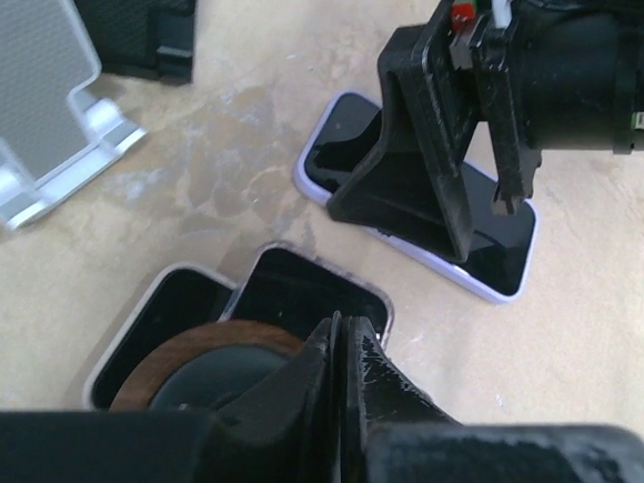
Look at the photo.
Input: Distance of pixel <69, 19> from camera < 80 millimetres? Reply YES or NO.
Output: NO
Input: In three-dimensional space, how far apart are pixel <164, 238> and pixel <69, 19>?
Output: ~95 millimetres
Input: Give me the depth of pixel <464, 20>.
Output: ~152 millimetres
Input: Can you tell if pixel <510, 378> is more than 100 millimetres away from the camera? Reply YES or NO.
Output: YES
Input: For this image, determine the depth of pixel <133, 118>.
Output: ~248 millimetres
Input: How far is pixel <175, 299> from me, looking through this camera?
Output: ~213 millimetres
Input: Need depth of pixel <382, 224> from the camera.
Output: ~236 millimetres
